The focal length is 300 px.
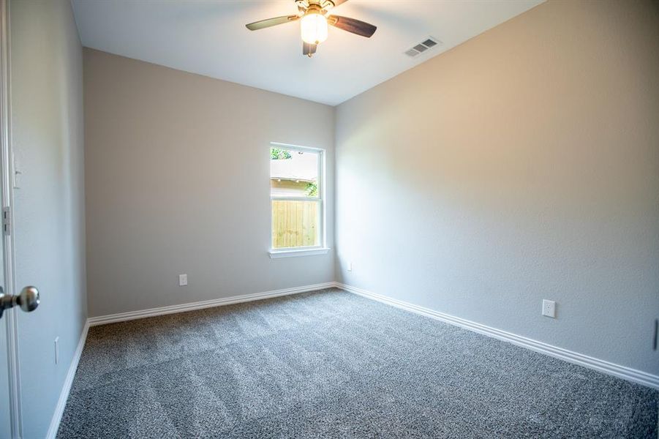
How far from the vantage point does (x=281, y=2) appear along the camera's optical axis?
2227mm

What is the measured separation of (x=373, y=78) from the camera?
3488 millimetres

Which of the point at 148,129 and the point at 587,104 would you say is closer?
the point at 587,104

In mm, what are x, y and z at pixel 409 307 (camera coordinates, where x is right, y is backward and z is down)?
(873, -3289, 965)

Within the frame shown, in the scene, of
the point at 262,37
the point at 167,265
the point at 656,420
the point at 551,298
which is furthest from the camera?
the point at 167,265

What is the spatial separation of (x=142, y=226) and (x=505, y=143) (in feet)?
11.4

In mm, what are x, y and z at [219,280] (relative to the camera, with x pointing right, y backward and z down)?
(-1273, -3486, 709)

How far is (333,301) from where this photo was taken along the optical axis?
366 centimetres

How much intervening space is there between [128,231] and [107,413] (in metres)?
1.86

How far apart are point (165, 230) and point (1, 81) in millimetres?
2436

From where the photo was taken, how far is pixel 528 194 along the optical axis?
2.37 metres

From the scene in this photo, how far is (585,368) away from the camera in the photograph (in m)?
2.07

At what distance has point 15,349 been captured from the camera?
1023mm

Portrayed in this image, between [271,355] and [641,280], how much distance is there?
251 cm

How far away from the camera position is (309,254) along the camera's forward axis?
13.6 feet

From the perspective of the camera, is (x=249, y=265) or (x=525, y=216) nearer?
(x=525, y=216)

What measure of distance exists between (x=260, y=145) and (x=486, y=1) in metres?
2.62

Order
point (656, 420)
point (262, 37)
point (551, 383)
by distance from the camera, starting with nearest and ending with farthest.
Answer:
point (656, 420)
point (551, 383)
point (262, 37)

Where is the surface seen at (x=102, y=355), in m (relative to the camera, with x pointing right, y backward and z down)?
(-1.70, -2.25, 1.01)

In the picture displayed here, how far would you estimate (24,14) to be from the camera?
1.21m

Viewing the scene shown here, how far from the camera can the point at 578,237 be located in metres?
2.12

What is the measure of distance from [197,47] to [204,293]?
8.25 feet

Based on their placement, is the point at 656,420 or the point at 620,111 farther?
the point at 620,111
